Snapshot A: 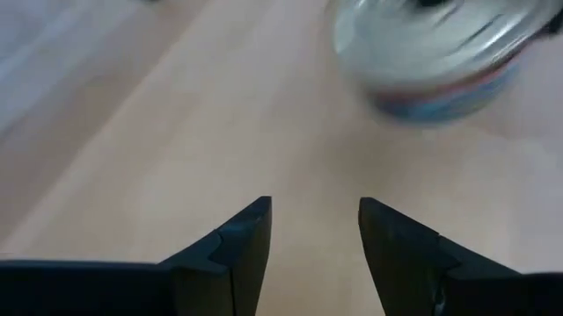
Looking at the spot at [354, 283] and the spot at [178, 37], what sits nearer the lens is the spot at [354, 283].
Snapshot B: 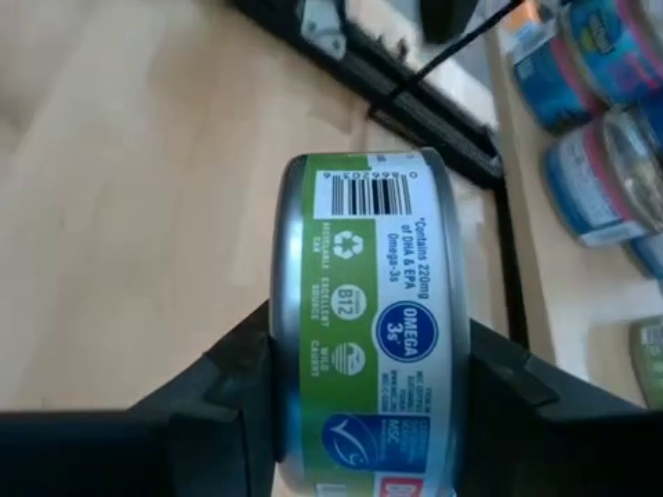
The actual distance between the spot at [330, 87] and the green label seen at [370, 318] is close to 39.6 cm.
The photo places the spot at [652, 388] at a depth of 28.6 cm.
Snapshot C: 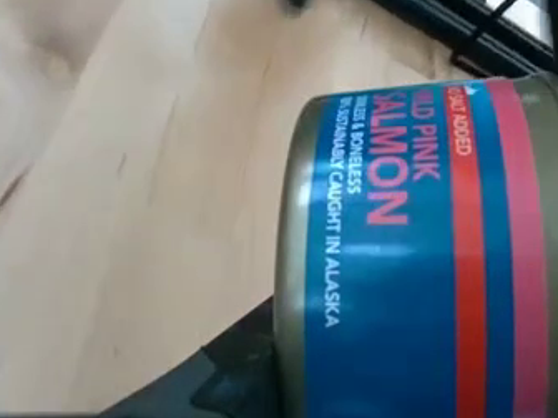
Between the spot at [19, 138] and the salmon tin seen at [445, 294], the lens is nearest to the salmon tin seen at [445, 294].
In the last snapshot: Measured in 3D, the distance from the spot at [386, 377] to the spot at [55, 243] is 20.5 cm.
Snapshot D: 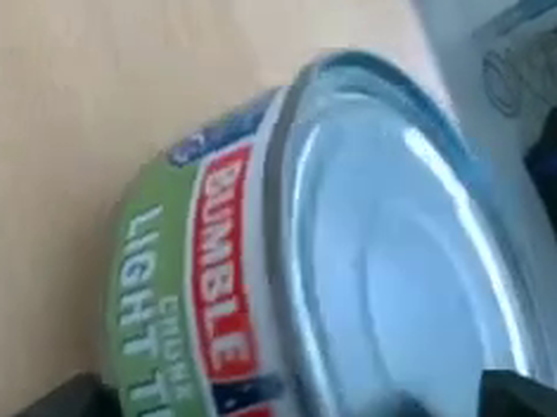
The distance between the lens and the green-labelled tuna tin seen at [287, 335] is 8.4 cm.
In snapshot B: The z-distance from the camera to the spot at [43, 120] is 24.9 cm.
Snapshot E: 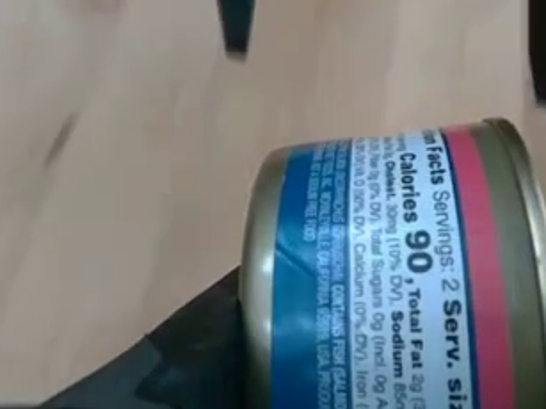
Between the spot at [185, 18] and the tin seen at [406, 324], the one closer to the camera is the tin seen at [406, 324].
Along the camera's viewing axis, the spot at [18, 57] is 24.0 cm out.
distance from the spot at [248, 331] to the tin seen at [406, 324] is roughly 2.3 cm
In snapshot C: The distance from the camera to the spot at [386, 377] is 7.0 cm.
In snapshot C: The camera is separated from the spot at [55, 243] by 24.3 cm.
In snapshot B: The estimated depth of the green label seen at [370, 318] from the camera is 8.0 cm.
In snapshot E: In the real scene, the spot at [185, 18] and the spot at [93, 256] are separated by 12.3 cm, point to point.
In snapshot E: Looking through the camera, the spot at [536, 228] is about 7.7 cm away.
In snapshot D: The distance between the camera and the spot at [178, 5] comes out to 15.7 cm.
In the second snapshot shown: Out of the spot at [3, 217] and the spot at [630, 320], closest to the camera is the spot at [3, 217].
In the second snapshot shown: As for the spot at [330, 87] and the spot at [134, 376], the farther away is the spot at [330, 87].
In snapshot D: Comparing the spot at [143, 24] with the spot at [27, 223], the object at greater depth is the spot at [143, 24].
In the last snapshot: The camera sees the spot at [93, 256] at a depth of 22.5 cm.
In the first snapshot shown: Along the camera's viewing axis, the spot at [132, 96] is 20.1 cm out.
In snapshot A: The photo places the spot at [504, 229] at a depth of 18.8 cm.
